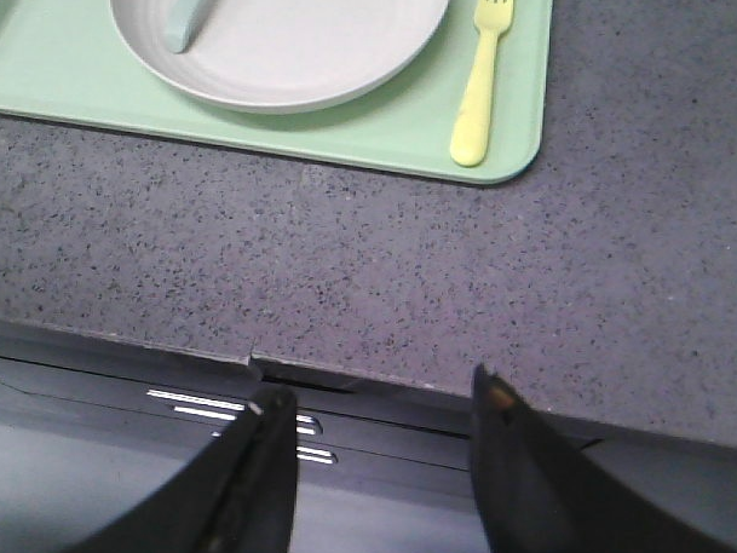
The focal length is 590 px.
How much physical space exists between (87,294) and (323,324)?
0.13 metres

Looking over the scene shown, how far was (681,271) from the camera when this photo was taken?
33.3cm

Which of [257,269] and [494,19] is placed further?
[494,19]

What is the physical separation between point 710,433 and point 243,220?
271mm

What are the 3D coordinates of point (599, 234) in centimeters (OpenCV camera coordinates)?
(13.3, -2.4, 34.3)

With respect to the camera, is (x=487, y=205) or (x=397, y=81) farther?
(x=397, y=81)

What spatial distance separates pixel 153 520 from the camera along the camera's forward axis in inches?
2.82

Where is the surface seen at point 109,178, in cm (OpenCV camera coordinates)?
(-15.7, -6.0, 36.4)

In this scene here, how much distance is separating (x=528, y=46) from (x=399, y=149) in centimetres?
11.9

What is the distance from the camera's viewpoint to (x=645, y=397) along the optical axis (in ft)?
1.00

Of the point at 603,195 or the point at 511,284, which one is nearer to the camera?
the point at 511,284

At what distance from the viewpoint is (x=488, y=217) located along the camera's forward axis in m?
0.35

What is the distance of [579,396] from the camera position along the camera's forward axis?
12.07 inches

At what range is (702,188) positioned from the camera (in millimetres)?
354

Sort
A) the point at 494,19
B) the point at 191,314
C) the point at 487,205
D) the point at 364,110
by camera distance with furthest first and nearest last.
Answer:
1. the point at 494,19
2. the point at 364,110
3. the point at 487,205
4. the point at 191,314

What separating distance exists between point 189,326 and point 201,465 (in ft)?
0.82

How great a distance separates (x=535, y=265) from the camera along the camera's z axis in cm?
33.6

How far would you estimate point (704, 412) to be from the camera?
30.2 centimetres

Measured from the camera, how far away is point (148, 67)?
35.9 centimetres

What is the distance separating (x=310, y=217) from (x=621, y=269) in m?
0.18

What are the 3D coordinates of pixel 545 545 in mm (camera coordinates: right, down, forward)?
(21, 32, 73)

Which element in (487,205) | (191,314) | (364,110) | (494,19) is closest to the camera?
(191,314)

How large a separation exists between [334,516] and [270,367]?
87.6cm
